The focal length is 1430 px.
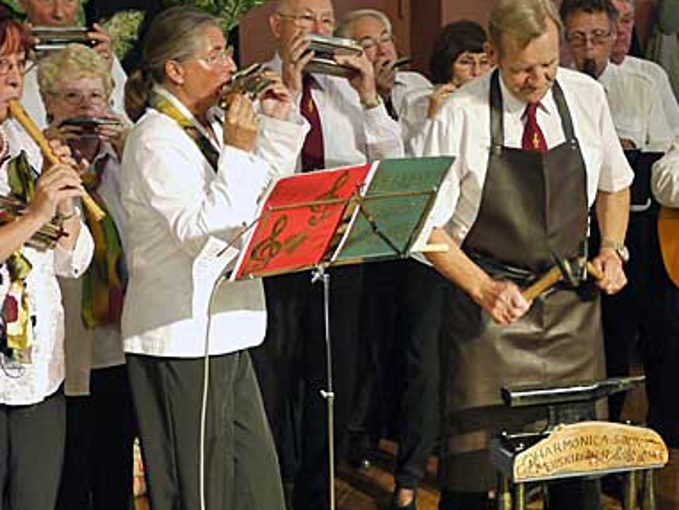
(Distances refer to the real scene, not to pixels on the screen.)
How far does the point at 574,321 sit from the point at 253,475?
944 millimetres

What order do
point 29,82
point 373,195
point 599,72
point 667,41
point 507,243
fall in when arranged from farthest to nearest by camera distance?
point 667,41 > point 599,72 > point 29,82 > point 507,243 > point 373,195

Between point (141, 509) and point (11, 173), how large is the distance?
2.07 meters

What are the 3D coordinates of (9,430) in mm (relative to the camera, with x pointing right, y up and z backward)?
(-733, -391, -3215)

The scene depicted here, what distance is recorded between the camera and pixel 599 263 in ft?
12.2

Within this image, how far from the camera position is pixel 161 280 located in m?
3.32

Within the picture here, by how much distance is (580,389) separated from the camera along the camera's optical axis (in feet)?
11.6

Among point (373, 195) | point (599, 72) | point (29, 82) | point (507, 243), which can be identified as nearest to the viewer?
point (373, 195)

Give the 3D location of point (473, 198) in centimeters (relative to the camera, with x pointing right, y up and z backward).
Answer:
(34, 14, -367)

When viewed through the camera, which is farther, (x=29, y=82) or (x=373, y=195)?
(x=29, y=82)

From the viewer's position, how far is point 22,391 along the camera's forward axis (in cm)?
317

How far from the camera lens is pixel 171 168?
3.24 metres

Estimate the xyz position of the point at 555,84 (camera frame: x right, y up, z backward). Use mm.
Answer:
(563, 445, -3727)

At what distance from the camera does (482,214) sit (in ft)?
12.1

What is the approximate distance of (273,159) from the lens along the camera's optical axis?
3.30 metres

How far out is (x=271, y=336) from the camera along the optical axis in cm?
461

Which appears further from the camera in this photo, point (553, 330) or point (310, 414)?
point (310, 414)

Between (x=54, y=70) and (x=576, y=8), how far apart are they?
221 centimetres

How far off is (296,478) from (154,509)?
146 cm

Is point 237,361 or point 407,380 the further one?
point 407,380

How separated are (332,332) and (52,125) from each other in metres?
1.41

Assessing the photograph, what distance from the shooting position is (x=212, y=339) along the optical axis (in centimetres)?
333

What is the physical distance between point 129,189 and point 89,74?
0.68m
